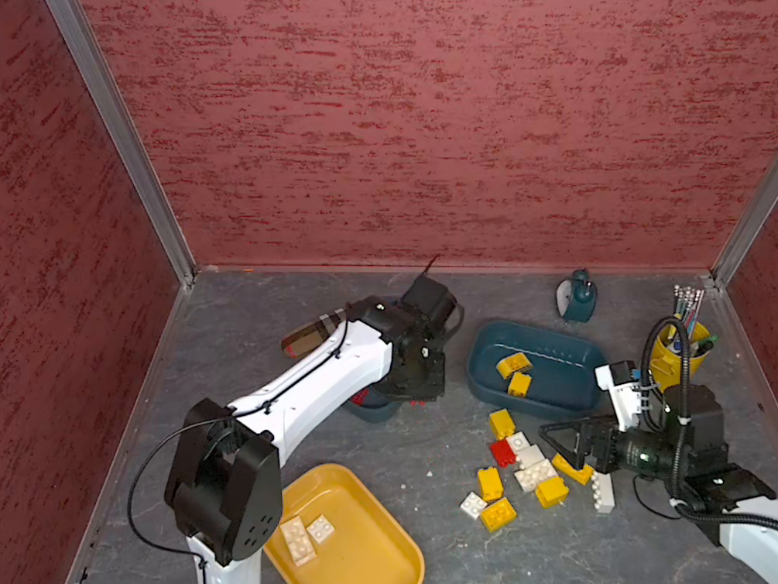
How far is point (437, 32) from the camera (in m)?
0.879
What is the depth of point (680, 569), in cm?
84.7
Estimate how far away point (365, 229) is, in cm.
119.7
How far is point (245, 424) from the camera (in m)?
0.498
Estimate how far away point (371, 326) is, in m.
0.622
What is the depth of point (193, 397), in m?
1.037
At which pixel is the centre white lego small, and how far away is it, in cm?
(473, 504), 89.7 cm
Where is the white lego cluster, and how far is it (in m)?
(534, 467), 0.941 m
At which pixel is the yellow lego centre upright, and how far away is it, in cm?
(490, 483), 90.7 cm
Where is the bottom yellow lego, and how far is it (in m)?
(497, 516), 0.888 m
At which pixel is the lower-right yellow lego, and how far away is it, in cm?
(553, 491), 89.9 cm
